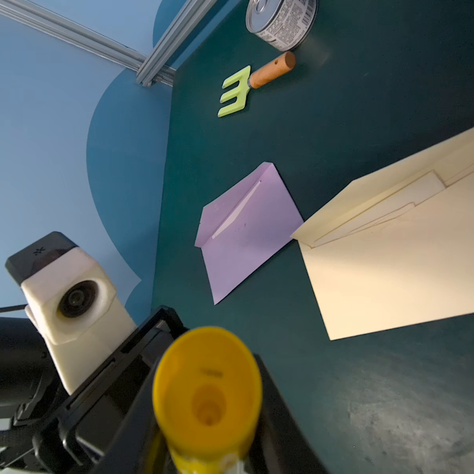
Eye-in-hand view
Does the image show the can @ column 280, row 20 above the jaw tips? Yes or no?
Yes.

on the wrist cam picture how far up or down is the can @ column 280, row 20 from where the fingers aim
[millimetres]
Up 151 mm.

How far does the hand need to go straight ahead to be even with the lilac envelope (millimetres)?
312 mm.

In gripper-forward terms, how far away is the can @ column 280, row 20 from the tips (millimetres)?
357 mm.

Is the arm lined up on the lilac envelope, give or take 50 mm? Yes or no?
No.

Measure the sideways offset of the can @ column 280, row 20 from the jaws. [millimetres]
Right 96 mm.

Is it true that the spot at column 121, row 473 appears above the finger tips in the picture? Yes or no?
No.

